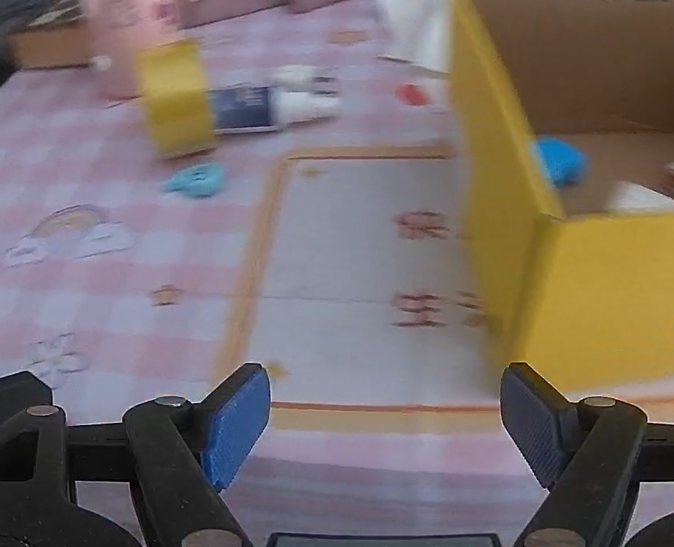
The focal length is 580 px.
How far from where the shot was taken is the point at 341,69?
480mm

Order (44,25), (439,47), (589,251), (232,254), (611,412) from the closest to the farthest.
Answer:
(611,412) → (589,251) → (232,254) → (439,47) → (44,25)

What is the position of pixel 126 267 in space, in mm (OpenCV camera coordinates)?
(-129, -2, 342)

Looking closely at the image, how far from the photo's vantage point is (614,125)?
382 millimetres

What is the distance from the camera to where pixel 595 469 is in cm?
7.2

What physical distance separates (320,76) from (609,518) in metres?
0.415

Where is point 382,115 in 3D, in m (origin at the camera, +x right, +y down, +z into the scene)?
(0.034, -0.119, 0.426)

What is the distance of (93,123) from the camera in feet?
1.511

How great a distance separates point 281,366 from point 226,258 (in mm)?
85

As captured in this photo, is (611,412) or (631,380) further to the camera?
(631,380)

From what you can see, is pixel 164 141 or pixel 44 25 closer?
pixel 164 141

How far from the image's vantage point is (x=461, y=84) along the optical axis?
1.022 feet

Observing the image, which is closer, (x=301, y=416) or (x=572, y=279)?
(x=572, y=279)

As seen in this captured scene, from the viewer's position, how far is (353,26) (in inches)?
21.13

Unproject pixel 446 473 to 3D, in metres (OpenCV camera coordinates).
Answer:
(0.047, 0.088, 0.243)

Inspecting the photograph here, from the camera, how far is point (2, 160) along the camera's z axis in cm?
44.1

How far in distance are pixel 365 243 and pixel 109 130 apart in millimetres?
254

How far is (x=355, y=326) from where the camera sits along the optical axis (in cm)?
30.0

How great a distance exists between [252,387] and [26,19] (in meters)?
0.631

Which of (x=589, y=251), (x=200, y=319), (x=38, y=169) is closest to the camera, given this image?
(x=589, y=251)

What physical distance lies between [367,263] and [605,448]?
0.834 ft

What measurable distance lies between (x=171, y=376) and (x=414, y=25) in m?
0.399

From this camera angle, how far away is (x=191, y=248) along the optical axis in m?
0.349
